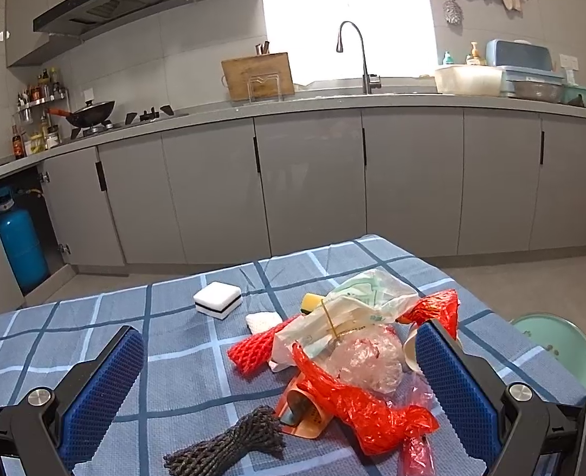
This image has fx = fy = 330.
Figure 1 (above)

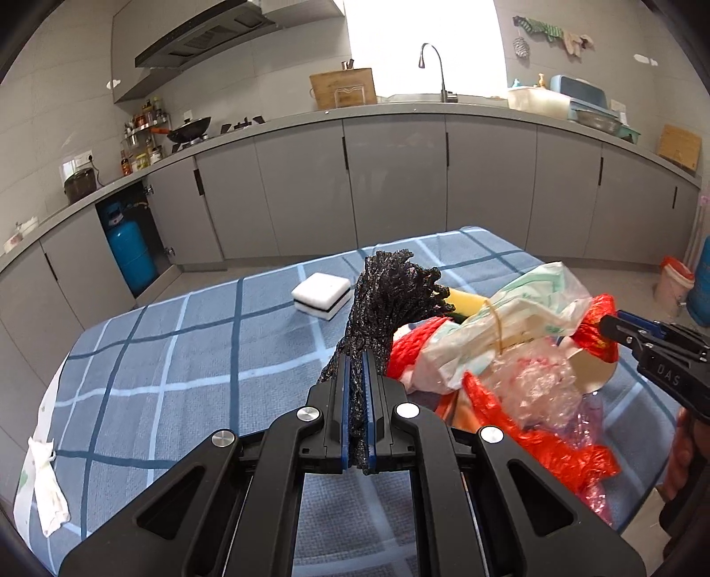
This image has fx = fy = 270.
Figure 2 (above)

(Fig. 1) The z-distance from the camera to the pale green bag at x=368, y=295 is 33.3 cm.
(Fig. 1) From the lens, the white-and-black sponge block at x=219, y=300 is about 47.8 cm away.
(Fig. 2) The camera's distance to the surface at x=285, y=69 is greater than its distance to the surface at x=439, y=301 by 113.2 cm.
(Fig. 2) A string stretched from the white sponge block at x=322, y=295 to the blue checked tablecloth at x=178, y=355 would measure 21.4 cm.
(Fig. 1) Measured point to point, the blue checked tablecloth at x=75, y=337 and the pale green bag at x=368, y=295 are 45.8 cm apart.
